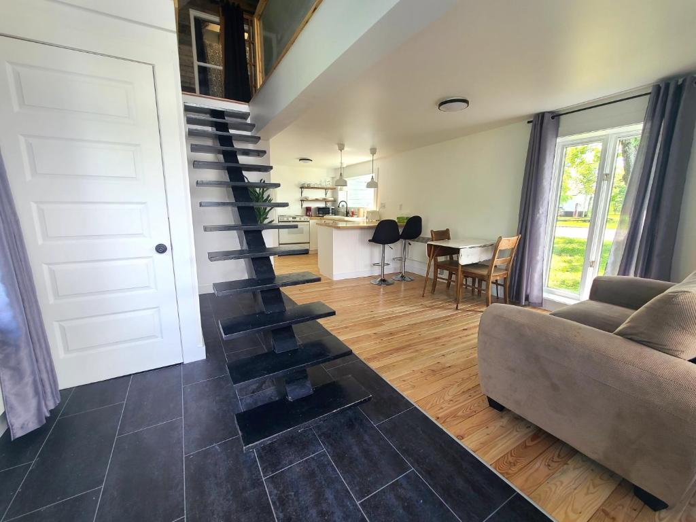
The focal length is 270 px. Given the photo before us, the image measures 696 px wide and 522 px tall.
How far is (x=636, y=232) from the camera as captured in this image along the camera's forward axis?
2.51m

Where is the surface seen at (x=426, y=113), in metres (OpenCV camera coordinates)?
(0.91, -1.71, 3.17)

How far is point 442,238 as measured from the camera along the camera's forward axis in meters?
4.19

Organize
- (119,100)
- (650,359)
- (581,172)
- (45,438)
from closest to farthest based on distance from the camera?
(650,359)
(45,438)
(119,100)
(581,172)

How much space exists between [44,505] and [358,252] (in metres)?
4.10

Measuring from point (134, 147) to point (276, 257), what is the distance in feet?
14.4

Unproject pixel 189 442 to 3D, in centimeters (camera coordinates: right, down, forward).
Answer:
(-84, 96, 146)

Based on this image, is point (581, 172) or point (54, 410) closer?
point (54, 410)

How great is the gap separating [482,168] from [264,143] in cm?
319

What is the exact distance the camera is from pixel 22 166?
5.33 feet

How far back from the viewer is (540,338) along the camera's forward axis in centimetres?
134

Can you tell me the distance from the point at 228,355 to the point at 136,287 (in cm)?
87

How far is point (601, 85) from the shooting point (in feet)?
8.00

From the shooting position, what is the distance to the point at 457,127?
3697 millimetres

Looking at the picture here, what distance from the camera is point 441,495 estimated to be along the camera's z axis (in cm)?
120

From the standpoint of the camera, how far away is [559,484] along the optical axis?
1.25m

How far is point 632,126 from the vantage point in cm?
263

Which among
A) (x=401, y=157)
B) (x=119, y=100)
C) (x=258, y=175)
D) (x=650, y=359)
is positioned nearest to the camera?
(x=650, y=359)

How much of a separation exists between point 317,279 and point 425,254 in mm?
3442

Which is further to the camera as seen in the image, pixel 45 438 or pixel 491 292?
pixel 491 292

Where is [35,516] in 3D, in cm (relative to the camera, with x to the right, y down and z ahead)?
(-124, 101, 109)

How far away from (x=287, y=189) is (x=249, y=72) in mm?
3504

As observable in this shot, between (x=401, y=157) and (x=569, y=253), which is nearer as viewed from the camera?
(x=569, y=253)
